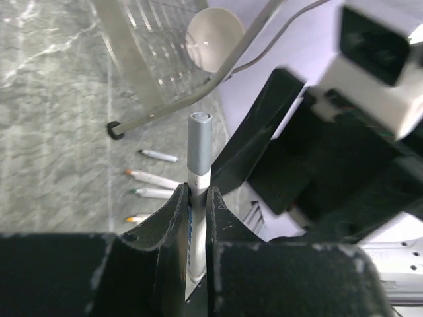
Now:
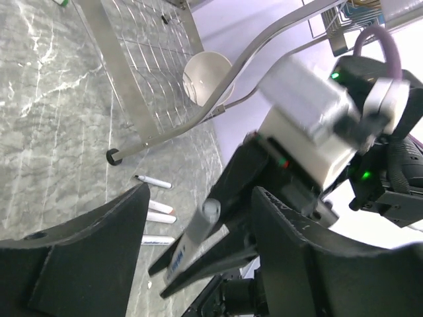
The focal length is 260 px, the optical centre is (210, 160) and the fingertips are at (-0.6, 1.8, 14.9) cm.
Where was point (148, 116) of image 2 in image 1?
[151, 83]
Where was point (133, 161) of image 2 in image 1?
[136, 134]
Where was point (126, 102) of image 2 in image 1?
[126, 67]
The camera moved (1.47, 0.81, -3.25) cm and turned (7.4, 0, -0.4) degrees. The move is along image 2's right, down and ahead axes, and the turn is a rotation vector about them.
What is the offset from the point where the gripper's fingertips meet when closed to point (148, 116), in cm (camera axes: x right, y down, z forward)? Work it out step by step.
Match in image 1: (151, 83)
Lens distortion: small
Corrected for the turn = (151, 83) rotated by (-7.4, 0, 0.4) degrees = (153, 118)
Shift in x = 153 − 148 = 5 px, too small to triangulate
Depth ≈ 32.9 cm
Right of the camera = (x − centre x) × depth ÷ focal length = (148 − 210) × 32.9 ÷ 260 = -7.8 cm
Down from the camera = (y − centre y) × depth ÷ focal length = (116 − 160) × 32.9 ÷ 260 = -5.6 cm
From the fingertips = (right, down, depth) − fingertips = (-7.8, -5.6, 32.9) − (-0.6, 1.8, 14.9) = (-7.2, -7.4, 18.0) cm
Between the fingers? no
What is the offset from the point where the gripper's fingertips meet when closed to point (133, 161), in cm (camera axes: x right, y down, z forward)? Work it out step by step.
Match in image 1: (136, 134)
Lens distortion: small
Corrected for the turn = (136, 134) rotated by (-7.4, 0, 0.4) degrees = (136, 167)
Shift in y = 167 − 161 = 6 px, too small to triangulate
Depth ≈ 39.1 cm
Right of the camera = (x − centre x) × depth ÷ focal length = (133 − 210) × 39.1 ÷ 260 = -11.6 cm
Down from the camera = (y − centre y) × depth ÷ focal length = (161 − 160) × 39.1 ÷ 260 = 0.2 cm
From the fingertips = (right, down, depth) − fingertips = (-11.6, 0.2, 39.1) − (-0.6, 1.8, 14.9) = (-11.0, -1.6, 24.2) cm
Between the fingers? no
